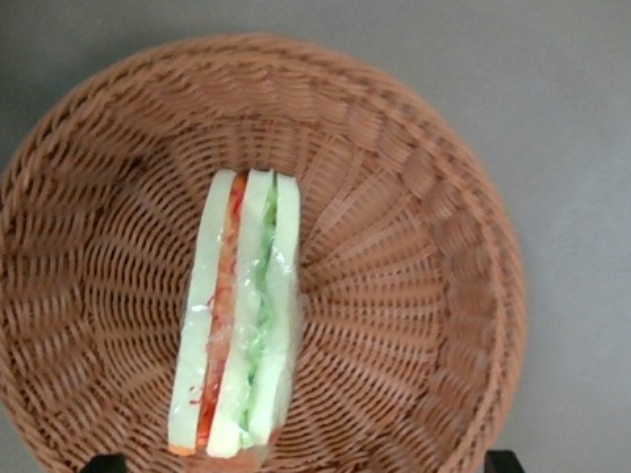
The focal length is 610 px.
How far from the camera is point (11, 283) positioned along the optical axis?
35.3 cm

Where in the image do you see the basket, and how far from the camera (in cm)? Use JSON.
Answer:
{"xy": [397, 190], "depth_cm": 34.8}

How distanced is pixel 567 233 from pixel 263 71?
196 millimetres

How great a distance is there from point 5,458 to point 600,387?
15.40 inches

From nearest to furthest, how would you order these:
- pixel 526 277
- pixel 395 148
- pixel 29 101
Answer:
pixel 395 148 → pixel 526 277 → pixel 29 101

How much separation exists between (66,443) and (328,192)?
209 millimetres

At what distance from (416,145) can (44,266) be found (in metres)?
0.22

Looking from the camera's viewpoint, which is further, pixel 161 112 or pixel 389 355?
pixel 389 355

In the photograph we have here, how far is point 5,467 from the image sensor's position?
425 mm

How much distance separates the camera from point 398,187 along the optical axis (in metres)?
0.35

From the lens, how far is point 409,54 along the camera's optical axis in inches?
13.72

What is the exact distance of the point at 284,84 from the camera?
32.0 centimetres

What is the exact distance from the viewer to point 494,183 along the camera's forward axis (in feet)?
1.15

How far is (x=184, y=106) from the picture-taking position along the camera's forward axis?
342mm

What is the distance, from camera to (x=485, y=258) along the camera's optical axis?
0.31m

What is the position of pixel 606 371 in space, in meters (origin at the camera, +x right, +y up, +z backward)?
(0.180, -0.084, -0.357)

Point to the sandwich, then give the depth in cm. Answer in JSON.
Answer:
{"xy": [238, 318], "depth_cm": 28.9}

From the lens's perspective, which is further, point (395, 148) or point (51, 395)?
point (51, 395)

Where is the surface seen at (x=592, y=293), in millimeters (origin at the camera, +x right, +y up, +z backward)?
(168, -34, -352)
